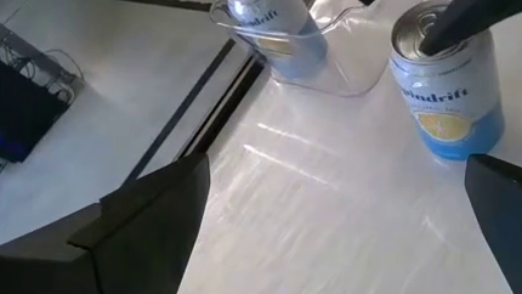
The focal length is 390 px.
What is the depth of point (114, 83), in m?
2.498
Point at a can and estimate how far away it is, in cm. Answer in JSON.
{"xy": [446, 80], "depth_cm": 24.0}
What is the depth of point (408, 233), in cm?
30.2
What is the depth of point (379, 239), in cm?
30.9
